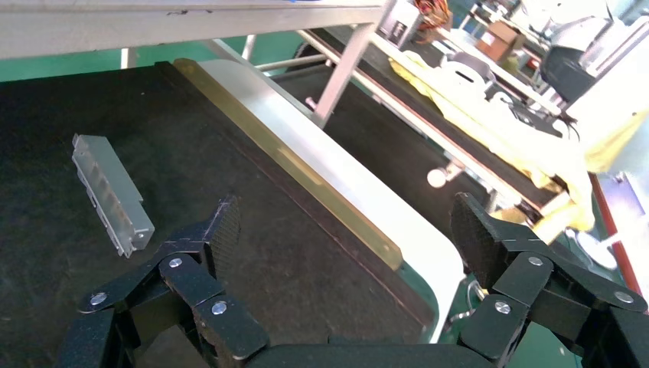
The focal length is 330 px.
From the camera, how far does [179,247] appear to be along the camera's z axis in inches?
4.53

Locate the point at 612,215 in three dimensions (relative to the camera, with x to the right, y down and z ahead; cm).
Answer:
(271.7, 25.5, 311.8)

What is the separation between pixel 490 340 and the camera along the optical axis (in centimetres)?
7.4

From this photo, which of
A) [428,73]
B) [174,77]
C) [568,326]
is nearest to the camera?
[568,326]

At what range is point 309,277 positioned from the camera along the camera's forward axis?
363 mm

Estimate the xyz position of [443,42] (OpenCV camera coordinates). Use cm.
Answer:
(49.7, -61.1, 139.1)

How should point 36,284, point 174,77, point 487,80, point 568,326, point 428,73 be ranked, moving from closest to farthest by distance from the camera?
point 568,326
point 36,284
point 174,77
point 428,73
point 487,80

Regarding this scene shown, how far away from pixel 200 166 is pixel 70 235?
0.489ft

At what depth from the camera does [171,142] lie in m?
0.396

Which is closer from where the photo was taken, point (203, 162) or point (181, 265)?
point (181, 265)

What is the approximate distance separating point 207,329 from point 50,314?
236 mm

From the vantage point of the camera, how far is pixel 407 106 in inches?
36.30

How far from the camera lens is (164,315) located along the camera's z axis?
10.2 cm

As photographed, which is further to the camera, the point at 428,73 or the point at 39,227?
the point at 428,73

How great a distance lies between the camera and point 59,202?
291 millimetres

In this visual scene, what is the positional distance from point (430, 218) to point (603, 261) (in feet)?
7.116

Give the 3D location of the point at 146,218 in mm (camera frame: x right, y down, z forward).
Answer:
(-155, 27, 288)

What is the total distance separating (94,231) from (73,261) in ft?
0.100

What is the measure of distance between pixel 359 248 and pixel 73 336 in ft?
1.167

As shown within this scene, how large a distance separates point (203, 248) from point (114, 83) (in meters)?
0.404

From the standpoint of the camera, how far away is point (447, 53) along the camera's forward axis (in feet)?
4.059

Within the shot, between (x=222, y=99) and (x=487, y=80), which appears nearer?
(x=222, y=99)

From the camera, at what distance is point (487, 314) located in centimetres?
8.2
